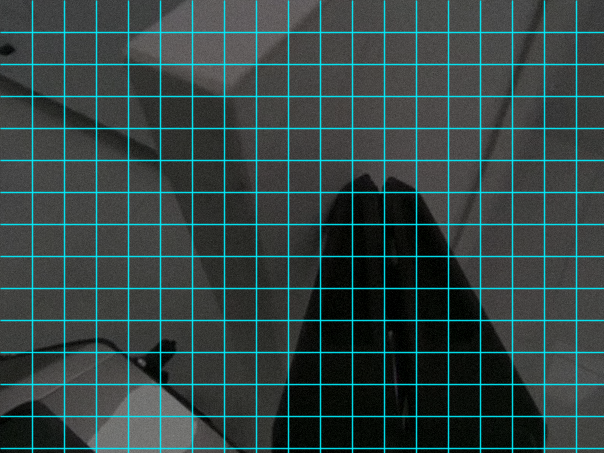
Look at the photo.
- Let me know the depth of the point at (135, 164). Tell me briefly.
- Somewhere near 108.1 centimetres.
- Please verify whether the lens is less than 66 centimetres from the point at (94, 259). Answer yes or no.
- No
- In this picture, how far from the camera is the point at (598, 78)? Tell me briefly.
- Roughly 90.9 centimetres.
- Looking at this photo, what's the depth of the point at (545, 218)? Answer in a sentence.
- It's 90.0 centimetres away.
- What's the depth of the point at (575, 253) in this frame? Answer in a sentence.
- Its depth is about 85.1 centimetres.
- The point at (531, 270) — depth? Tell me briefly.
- Approximately 84.6 centimetres.
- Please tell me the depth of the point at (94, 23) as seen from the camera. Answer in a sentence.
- It's 80.0 centimetres away.
